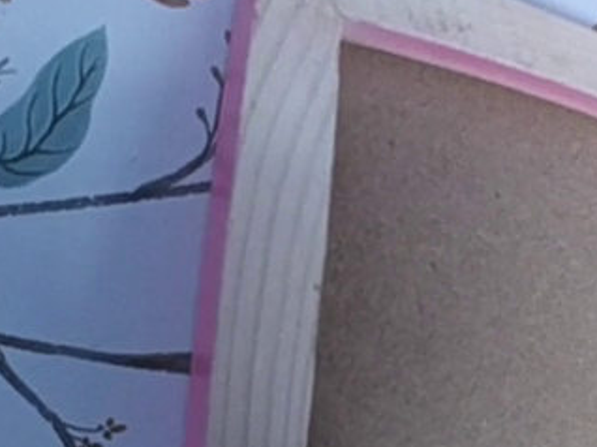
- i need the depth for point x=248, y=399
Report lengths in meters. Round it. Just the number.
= 0.09
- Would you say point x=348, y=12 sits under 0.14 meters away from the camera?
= Yes.
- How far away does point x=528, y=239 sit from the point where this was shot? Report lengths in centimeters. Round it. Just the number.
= 12
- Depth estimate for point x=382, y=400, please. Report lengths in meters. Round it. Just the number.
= 0.10
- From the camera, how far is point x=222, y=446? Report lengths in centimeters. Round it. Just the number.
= 9
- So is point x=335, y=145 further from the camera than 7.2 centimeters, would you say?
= Yes.
